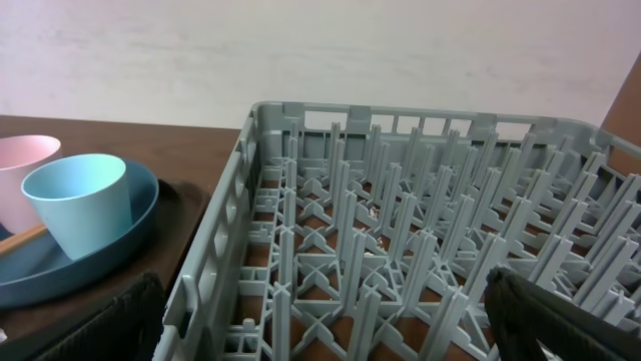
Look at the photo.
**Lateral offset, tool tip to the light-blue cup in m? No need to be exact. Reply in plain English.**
Close to 0.19 m left.

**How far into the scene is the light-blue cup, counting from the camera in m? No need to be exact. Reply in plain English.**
Approximately 0.26 m.

